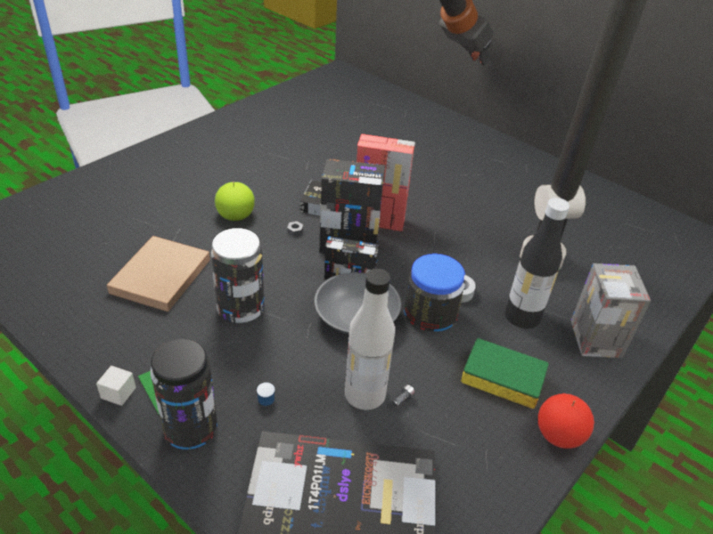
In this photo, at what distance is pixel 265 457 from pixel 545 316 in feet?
1.737

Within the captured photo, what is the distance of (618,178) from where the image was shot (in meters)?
1.436

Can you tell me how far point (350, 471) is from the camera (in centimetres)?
87.1

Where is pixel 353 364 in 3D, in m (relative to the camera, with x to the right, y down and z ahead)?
(-0.004, 0.132, 0.910)

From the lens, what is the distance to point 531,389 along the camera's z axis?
3.181 ft

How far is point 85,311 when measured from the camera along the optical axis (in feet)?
3.515

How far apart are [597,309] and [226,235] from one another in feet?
1.872

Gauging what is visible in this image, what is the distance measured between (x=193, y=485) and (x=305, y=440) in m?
0.153

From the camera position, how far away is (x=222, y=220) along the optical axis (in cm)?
126.8

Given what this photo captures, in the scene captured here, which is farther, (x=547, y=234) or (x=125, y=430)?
(x=547, y=234)

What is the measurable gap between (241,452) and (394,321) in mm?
334

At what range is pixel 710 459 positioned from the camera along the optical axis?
5.852 ft

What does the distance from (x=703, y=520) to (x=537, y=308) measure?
982mm

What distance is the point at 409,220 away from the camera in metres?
1.303

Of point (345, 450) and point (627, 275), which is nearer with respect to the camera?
point (345, 450)

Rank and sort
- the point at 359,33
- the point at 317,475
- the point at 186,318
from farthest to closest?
the point at 359,33
the point at 186,318
the point at 317,475

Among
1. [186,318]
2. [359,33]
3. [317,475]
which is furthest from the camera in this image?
[359,33]

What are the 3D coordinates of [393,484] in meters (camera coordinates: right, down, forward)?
(0.047, 0.279, 0.860)

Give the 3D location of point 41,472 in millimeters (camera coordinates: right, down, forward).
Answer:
(-769, 502, 1639)

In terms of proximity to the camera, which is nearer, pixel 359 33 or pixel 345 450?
pixel 345 450

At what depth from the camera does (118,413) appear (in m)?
0.930

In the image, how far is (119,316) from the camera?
1.067 metres

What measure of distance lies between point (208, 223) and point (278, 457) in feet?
1.743
